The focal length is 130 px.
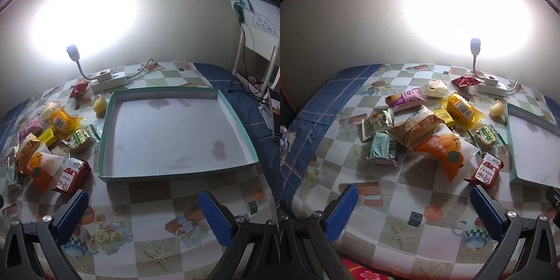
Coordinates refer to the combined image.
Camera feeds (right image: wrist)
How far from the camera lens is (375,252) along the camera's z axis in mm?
153

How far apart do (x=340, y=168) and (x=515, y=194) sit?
1.258 feet

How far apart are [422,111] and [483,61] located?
0.434m

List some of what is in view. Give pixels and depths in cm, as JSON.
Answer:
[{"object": "brown bread packet", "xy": [418, 127], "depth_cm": 24.8}, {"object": "pale striped packet", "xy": [378, 122], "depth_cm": 29.1}]

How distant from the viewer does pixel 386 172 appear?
0.247 m

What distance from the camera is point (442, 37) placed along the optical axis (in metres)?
0.420

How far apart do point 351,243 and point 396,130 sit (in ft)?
0.776

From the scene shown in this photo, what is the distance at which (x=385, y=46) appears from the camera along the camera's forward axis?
1.605 feet

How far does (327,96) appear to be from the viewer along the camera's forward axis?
0.439 meters

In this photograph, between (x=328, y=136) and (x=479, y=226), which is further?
(x=328, y=136)

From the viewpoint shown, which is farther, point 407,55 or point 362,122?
point 407,55

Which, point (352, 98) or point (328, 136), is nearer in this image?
point (328, 136)

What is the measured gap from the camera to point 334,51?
509mm

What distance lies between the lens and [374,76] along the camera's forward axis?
18.96 inches

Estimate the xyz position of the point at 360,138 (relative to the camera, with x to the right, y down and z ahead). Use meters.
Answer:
(-0.143, -0.005, 0.298)

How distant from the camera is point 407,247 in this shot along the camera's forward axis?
6.37 inches

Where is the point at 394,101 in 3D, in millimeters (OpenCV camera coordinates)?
(-62, -97, 319)

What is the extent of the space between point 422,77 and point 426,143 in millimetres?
314
